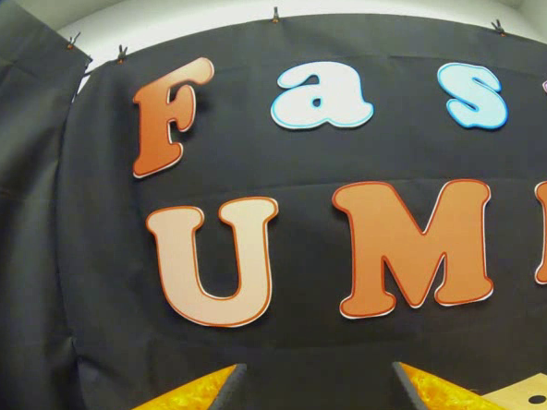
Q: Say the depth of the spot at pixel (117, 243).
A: roughly 64.5cm
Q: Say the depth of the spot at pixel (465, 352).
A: roughly 49.8cm
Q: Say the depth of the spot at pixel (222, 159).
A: roughly 62.5cm
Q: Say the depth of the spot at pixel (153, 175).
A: roughly 64.2cm
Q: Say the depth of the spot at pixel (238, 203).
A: roughly 59.8cm
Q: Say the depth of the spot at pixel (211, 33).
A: roughly 69.8cm
